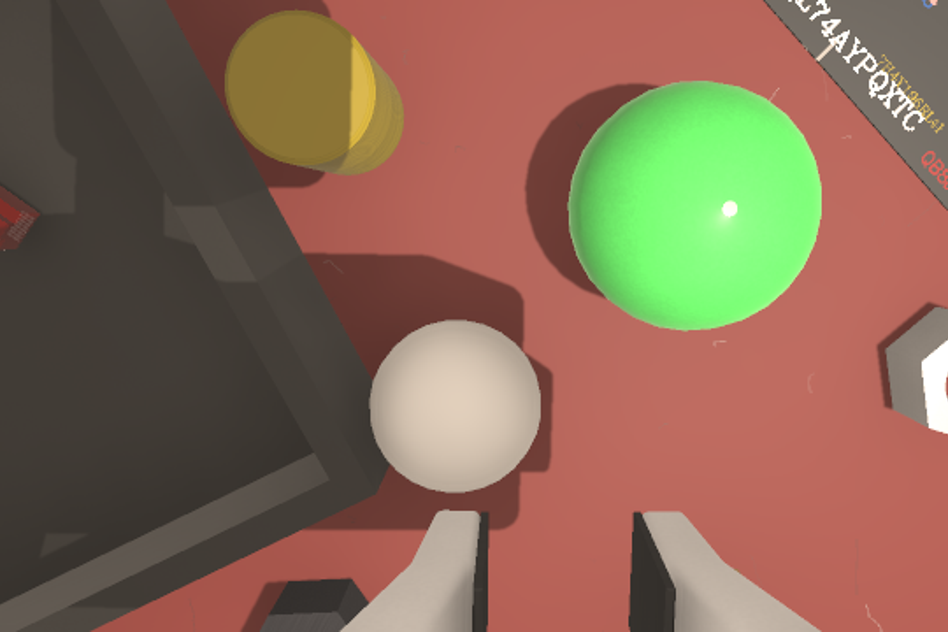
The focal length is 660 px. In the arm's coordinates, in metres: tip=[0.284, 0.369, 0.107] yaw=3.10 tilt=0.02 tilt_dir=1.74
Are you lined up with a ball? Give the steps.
Ball: at (455, 406)
Spot straight below the gripper: (540, 437)
Error right in the picture ~ -0.022 m
Error up in the picture ~ 0.022 m
Picture right, in the arm's axes = (cos(yaw), sin(yaw)) = (cos(3.10), sin(3.10)) = (-0.999, 0.042)
Picture up, in the arm's axes = (-sin(yaw), cos(yaw)) = (-0.042, -0.999)
Move = error right * picture right + error up * picture up = -0.022 * (-0.999, 0.042) + 0.022 * (-0.042, -0.999) = (0.021, -0.023) m
New position = tip + move = (0.284, 0.369) + (0.021, -0.023) = (0.305, 0.346) m
Distance to move = sqrt(0.021**2 + (-0.023)**2) = 0.031 m
Lined up (within 0.02 m)? 0.031 >= 0.02, so no
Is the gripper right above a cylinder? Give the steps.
Cylinder: at (313, 95)
Spot straight below the gripper: (540, 437)
Error right in the picture ~ -0.052 m
Error up in the picture ~ 0.087 m
Picture right, in the arm's axes = (cos(yaw), sin(yaw)) = (cos(3.10), sin(3.10)) = (-0.999, 0.042)
Picture up, in the arm's axes = (-sin(yaw), cos(yaw)) = (-0.042, -0.999)
Move = error right * picture right + error up * picture up = -0.052 * (-0.999, 0.042) + 0.087 * (-0.042, -0.999) = (0.048, -0.089) m
New position = tip + move = (0.284, 0.369) + (0.048, -0.089) = (0.332, 0.280) m
Distance to move = sqrt(0.048**2 + (-0.089)**2) = 0.101 m
Lined up (within 0.02 m)? 0.101 >= 0.02, so no
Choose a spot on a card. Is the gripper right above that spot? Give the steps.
Card: at (947, 78)
Spot straight below the gripper: (540, 437)
Error right in the picture ~ 0.108 m
Error up in the picture ~ 0.104 m
Picture right, in the arm's axes = (cos(yaw), sin(yaw)) = (cos(3.10), sin(3.10)) = (-0.999, 0.042)
Picture up, in the arm's axes = (-sin(yaw), cos(yaw)) = (-0.042, -0.999)
Move = error right * picture right + error up * picture up = 0.108 * (-0.999, 0.042) + 0.104 * (-0.042, -0.999) = (-0.112, -0.099) m
New position = tip + move = (0.284, 0.369) + (-0.112, -0.099) = (0.172, 0.270) m
Distance to move = sqrt((-0.112)**2 + (-0.099)**2) = 0.149 m
Lined up (within 0.02 m)? 0.149 >= 0.02, so no
